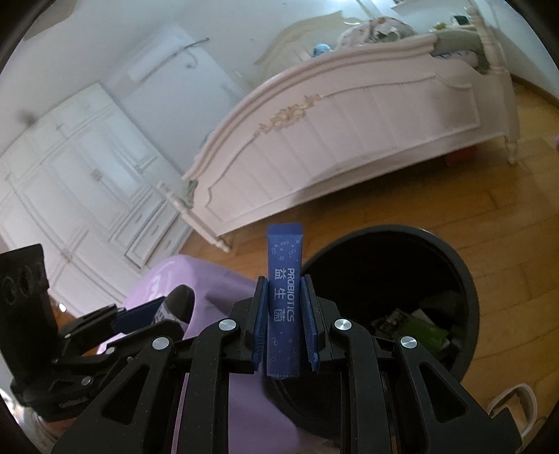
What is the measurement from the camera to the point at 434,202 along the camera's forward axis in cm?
75.0

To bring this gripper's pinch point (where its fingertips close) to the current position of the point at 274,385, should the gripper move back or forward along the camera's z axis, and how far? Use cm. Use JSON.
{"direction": "forward", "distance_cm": 9.4}

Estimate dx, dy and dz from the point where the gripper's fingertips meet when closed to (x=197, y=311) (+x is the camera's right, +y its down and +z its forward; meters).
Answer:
(-0.095, 0.053, 0.093)

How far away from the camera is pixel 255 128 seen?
0.84 m

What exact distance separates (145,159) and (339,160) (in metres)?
2.53

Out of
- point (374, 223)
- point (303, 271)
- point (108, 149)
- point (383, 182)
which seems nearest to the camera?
point (303, 271)

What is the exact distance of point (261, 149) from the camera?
91.9 cm

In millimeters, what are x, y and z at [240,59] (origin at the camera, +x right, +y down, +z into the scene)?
(-540, -2358, 2209)

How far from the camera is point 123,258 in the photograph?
189.3 centimetres

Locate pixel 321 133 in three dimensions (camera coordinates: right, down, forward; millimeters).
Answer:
(166, -400, 798)

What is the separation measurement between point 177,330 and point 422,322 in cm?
43.2

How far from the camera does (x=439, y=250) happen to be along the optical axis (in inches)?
7.84

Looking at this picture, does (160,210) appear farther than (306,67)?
Yes

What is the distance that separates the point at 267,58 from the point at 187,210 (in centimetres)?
228.1

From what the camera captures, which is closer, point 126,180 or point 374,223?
point 374,223

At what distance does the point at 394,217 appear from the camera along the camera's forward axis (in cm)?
85.1

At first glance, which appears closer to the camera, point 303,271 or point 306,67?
point 303,271

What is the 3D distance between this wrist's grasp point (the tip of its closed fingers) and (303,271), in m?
0.21

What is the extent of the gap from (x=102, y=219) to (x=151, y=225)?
2.048ft

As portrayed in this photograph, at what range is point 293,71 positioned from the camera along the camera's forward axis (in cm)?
60.0

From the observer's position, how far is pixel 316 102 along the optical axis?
70.0 centimetres

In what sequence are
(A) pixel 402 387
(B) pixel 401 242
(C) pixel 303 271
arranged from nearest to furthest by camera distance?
(A) pixel 402 387, (B) pixel 401 242, (C) pixel 303 271

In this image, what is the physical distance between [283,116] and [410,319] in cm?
80.5

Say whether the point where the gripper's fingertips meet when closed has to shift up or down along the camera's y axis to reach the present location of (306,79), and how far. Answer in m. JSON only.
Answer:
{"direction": "up", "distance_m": 0.586}

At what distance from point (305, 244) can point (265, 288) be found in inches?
40.09

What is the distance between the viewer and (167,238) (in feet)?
7.73

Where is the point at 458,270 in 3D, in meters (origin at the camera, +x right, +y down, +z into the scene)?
(0.183, 0.039, 0.165)
